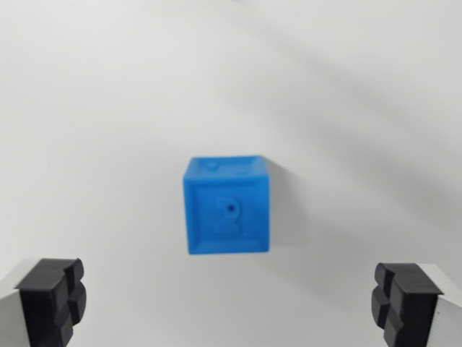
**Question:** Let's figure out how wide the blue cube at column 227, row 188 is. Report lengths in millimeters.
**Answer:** Looks like 52 millimeters.

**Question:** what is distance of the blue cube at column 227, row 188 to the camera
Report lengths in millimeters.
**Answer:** About 226 millimeters.

